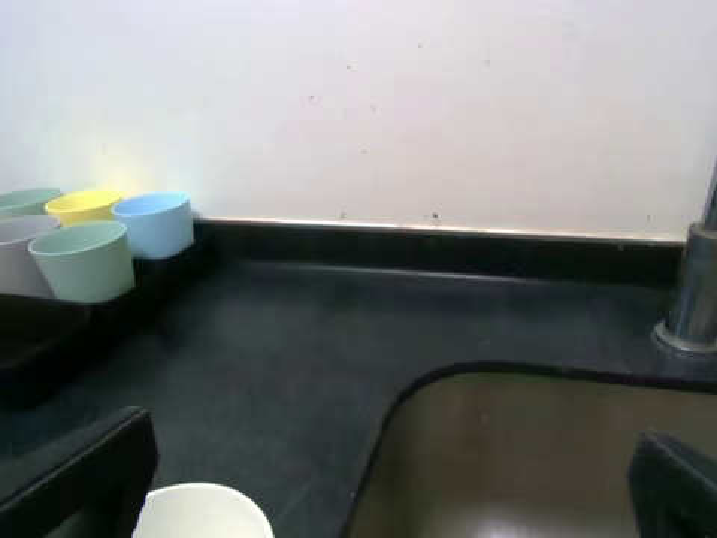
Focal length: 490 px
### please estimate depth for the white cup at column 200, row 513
19.4 cm.

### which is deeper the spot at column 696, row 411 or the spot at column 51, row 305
The spot at column 51, row 305.

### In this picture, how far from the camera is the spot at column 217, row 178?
55.9 cm.

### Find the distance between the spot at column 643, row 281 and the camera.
45.8 cm.

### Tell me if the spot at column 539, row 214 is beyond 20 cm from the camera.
Yes.

